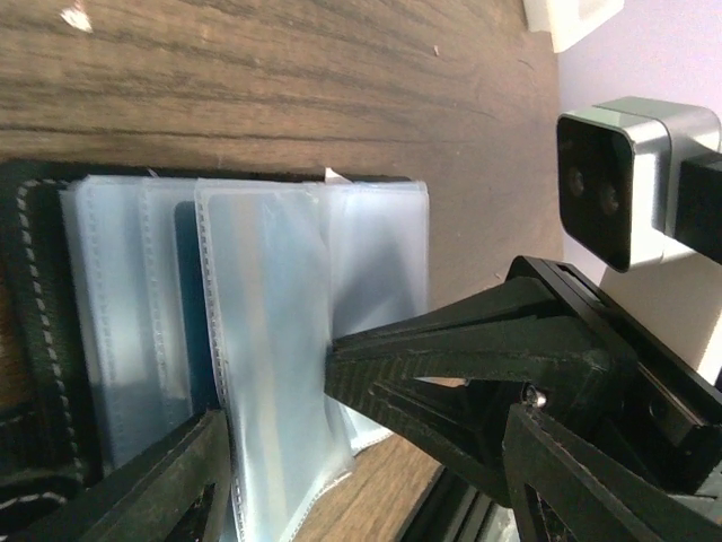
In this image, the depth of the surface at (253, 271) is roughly 10.5 centimetres.
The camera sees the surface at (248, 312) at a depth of 10.4 centimetres.
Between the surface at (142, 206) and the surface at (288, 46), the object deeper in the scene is the surface at (288, 46).
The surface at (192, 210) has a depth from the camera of 9.5 centimetres.
